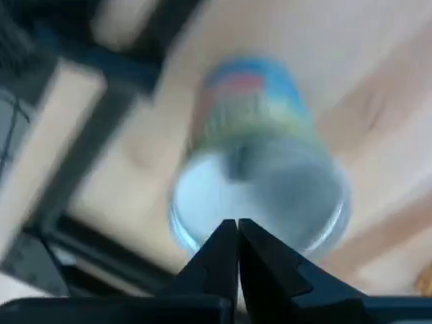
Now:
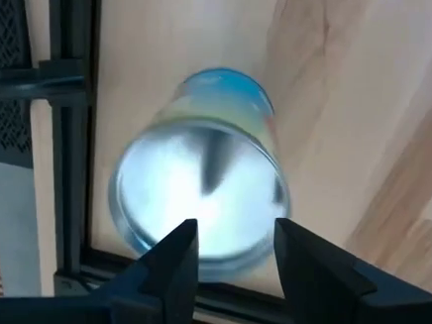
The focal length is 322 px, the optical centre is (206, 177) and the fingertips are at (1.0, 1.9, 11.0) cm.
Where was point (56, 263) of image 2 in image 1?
[24, 219]
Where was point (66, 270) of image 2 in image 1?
[37, 229]
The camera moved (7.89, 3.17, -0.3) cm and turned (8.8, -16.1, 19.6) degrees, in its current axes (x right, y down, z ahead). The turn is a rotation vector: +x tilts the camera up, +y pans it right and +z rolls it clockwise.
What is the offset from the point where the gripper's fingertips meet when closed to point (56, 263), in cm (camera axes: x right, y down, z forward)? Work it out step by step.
Same point in image 1: (24, 219)
Lens distortion: small
With the camera's turn undone = (24, 219) rotated by (-8.8, 16.1, -19.6) degrees = (153, 304)
Shift in x = 153 - 56 = 97 px
Pixels from centre = 153 - 206 = -53 px
Depth = (focal length * move right - pixels from centre * move ahead) / shift = (322 * 7.89 - (-53) * (-0.3)) / 97 = (2540.58 - 15.9) / 97 = 2524.68 / 97 = 26.0 cm
Right of the camera = (x - centre x) * depth / focal length = (56 - 206) * 26.0 / 322 = -12.1 cm
Down from the camera = (y - centre y) * depth / focal length = (263 - 177) * 26.0 / 322 = 6.9 cm
From the fingertips = (right, down, depth) - fingertips = (-12.1, 6.9, 26.0) - (1.0, 1.9, 11.0) = (-13.1, 5.0, 15.0) cm
Between the fingers? no
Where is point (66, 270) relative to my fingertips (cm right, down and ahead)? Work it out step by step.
Same point in image 1: (37, 229)
Lens distortion: small
With the camera's turn undone = (37, 229) rotated by (-8.8, 16.1, -19.6) degrees = (167, 311)
Shift in x = 167 - 66 = 101 px
Pixels from centre = 167 - 206 = -39 px
Depth = (focal length * move right - pixels from centre * move ahead) / shift = (322 * 7.89 - (-39) * (-0.3)) / 101 = (2540.58 - 11.7) / 101 = 2528.88 / 101 = 25.0 cm
Right of the camera = (x - centre x) * depth / focal length = (66 - 206) * 25.0 / 322 = -10.9 cm
Down from the camera = (y - centre y) * depth / focal length = (270 - 177) * 25.0 / 322 = 7.2 cm
From the fingertips = (right, down, depth) - fingertips = (-10.9, 7.2, 25.0) - (1.0, 1.9, 11.0) = (-11.9, 5.3, 14.0) cm
Between the fingers? no
